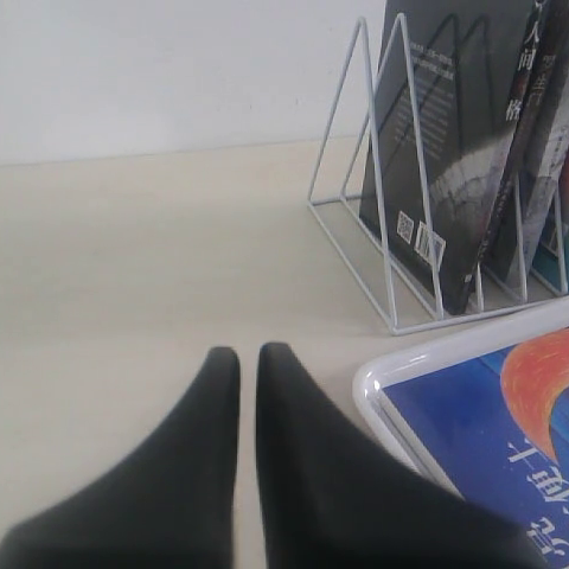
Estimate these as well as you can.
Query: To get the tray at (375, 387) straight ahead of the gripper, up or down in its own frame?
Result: Move the gripper down.
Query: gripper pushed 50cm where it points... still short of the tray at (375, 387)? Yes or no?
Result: No.
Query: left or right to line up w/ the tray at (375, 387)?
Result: Right, I think.
